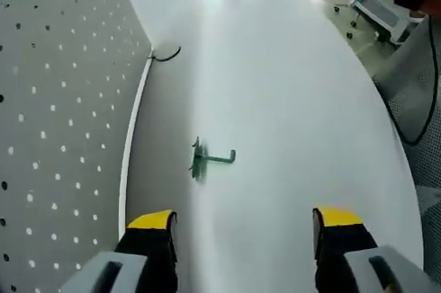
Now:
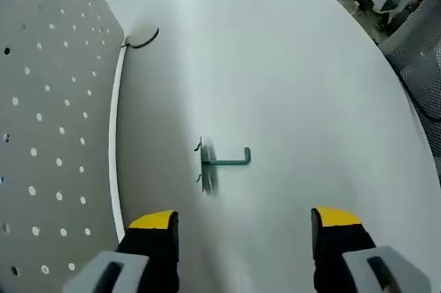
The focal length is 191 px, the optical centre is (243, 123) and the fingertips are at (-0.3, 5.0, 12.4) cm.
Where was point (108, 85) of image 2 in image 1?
[131, 91]
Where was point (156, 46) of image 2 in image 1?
[177, 61]
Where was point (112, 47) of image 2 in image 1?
[139, 57]
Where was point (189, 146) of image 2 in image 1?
[189, 143]
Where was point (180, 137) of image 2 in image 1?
[183, 136]
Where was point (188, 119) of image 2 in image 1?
[193, 123]
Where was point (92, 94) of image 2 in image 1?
[109, 96]
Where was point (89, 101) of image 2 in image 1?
[106, 102]
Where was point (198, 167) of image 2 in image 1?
[191, 159]
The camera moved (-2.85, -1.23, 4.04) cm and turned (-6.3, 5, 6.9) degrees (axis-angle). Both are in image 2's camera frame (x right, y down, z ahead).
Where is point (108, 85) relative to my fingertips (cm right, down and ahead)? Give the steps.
Same point in image 1: (131, 91)
Lens distortion: too large to triangulate
Depth by eye ≈ 18.1 cm
Right of the camera ≈ -15.9 cm
Down from the camera ≈ -4.4 cm
Offset = (right, down, depth) - fingertips = (-15.9, -4.4, 18.1) - (-0.3, 5.0, 12.4) = (-15.6, -9.4, 5.7) cm
If I closed now, would that point be between the fingertips? no
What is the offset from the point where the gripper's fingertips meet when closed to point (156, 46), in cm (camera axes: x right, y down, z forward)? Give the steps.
Same point in image 1: (177, 61)
Lens distortion: too large to triangulate
Depth by eye ≈ 22.6 cm
Right of the camera ≈ -11.9 cm
Down from the camera ≈ -10.5 cm
Offset = (right, down, depth) - fingertips = (-11.9, -10.5, 22.6) - (-0.3, 5.0, 12.4) = (-11.6, -15.5, 10.2) cm
If I closed now, would that point be between the fingertips? no
